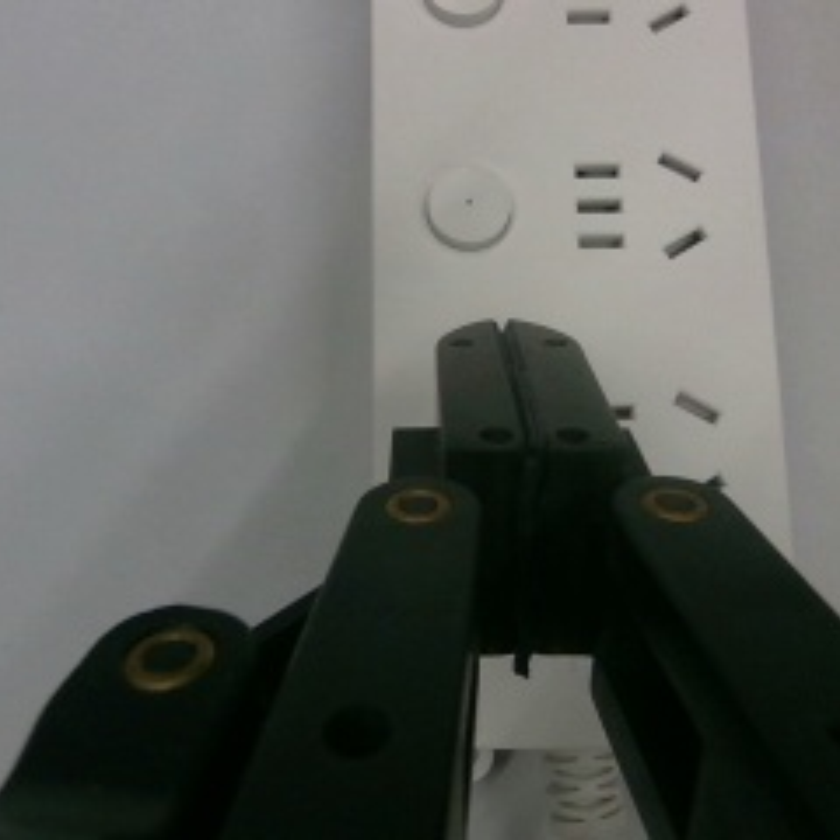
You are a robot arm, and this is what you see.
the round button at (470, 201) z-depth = 13cm.
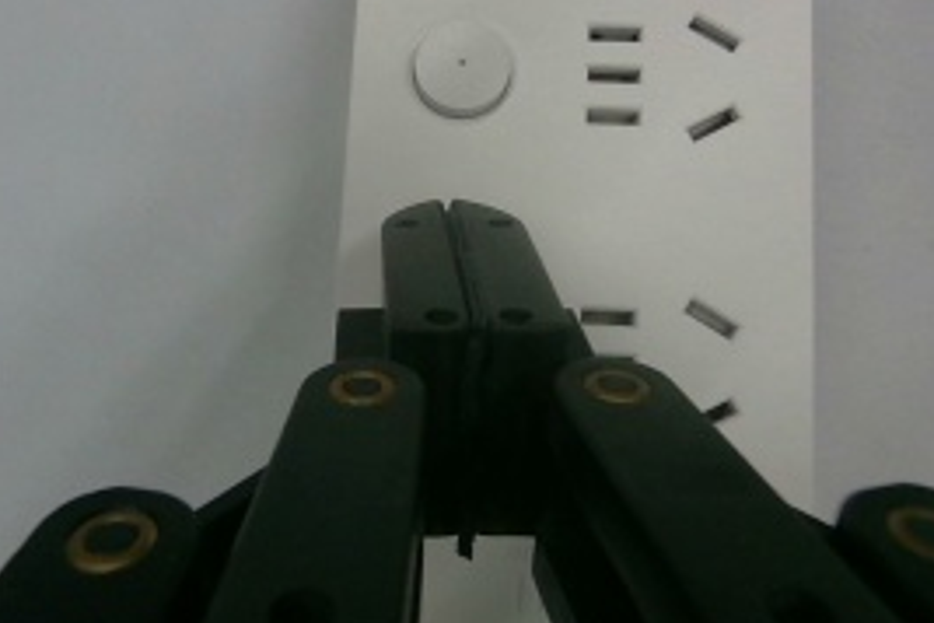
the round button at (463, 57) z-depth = 11cm.
